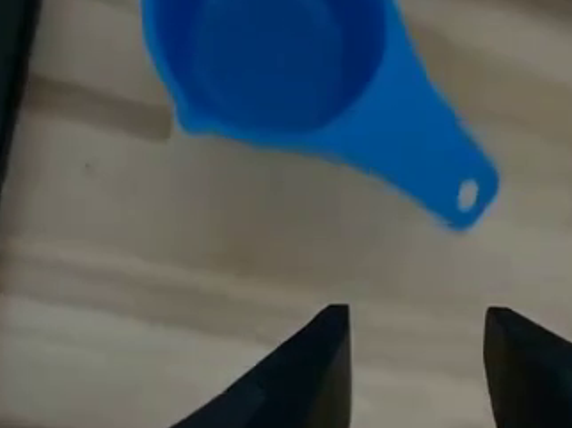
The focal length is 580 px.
Taken left-right from the claw, the blue measuring cup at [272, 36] is located 5.0 centimeters to the left.
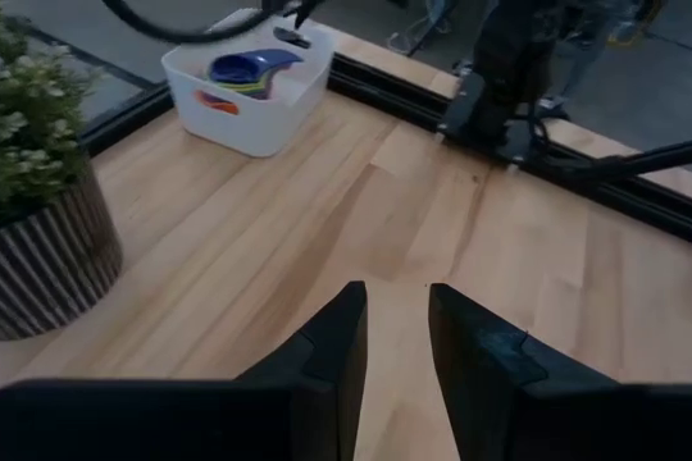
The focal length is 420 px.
Taken left-right from the claw, the basket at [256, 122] is located 13.0 centimeters to the left.
